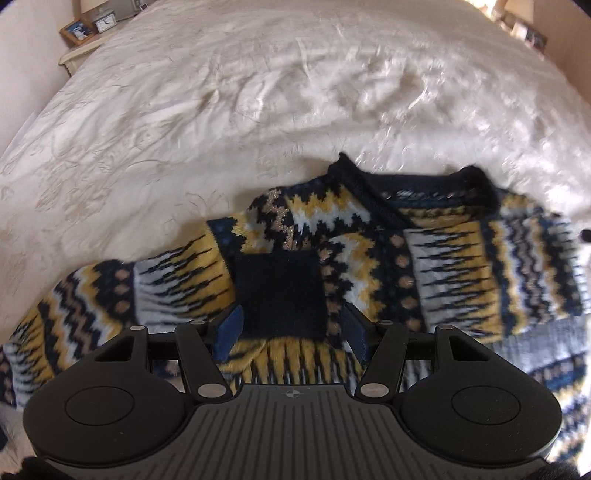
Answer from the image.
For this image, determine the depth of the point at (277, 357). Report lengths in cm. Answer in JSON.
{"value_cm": 19.2}
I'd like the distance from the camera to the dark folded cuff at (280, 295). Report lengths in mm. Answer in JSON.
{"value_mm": 210}
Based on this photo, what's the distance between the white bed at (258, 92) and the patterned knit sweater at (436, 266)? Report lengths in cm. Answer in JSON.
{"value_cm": 32.5}
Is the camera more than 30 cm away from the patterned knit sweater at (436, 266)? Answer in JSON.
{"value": false}
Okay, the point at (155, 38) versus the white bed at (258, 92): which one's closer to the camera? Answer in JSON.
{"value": "white bed at (258, 92)"}
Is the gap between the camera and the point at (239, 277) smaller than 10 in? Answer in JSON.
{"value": true}
